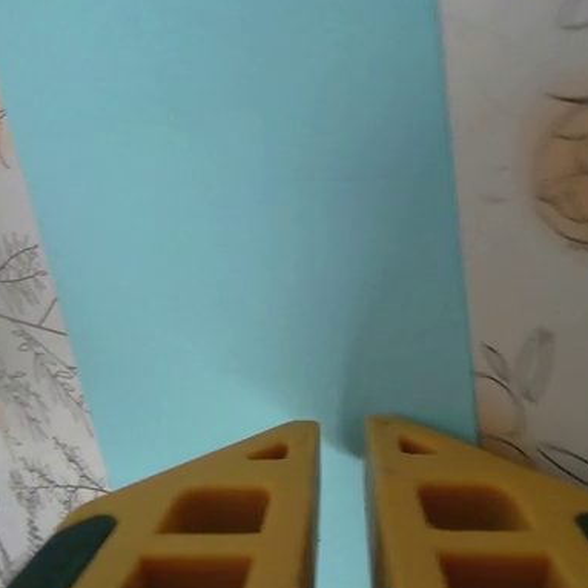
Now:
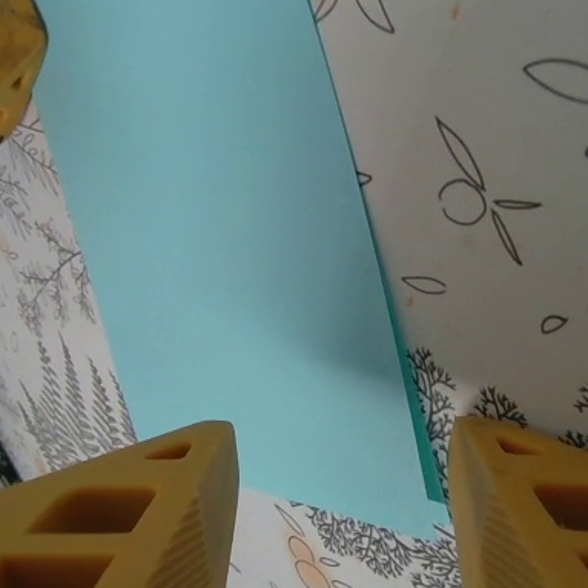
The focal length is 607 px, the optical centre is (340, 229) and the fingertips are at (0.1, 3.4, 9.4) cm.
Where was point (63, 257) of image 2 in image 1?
[86, 483]
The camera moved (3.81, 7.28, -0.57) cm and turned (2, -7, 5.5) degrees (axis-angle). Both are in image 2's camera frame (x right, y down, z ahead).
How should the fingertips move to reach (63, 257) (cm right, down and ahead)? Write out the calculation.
Match in image 1: (86, 483)
Lens distortion: small
Corrected for the turn = (86, 483) rotated by (-2, 7, -5.5) degrees = (191, 517)
Parallax in y = 517 - 257 = 260 px
Pixels from centre = 517 - 229 = 288 px
Depth = (focal length * move down - pixels from centre * move ahead) / parallax = (607 * 7.28 - 288 * (-0.57)) / 260 = (4418.96 - (-164.16)) / 260 = 4583.12 / 260 = 17.6 cm
Right of the camera = (x - centre x) * depth / focal length = (63 - 340) * 17.6 / 607 = -8.0 cm
Down from the camera = (y - centre y) * depth / focal length = (257 - 229) * 17.6 / 607 = 0.8 cm
Offset = (right, down, depth) - fingertips = (-8.0, 0.8, 17.6) - (0.1, 3.4, 9.4) = (-8.1, -2.6, 8.2) cm
Between the fingers? no
